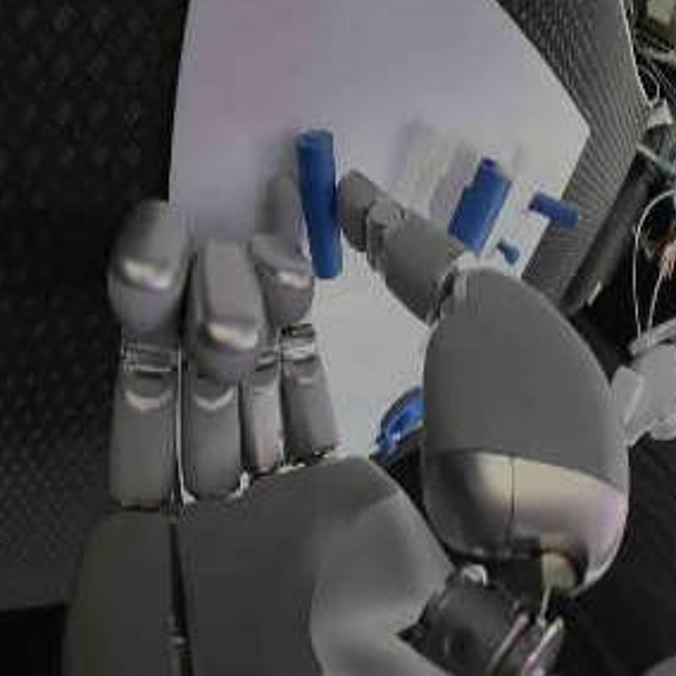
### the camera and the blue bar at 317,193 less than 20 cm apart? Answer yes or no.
yes

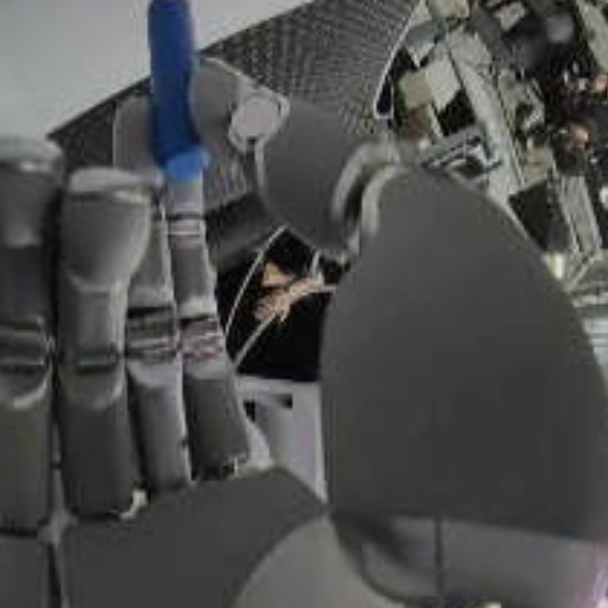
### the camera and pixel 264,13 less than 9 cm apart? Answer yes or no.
no

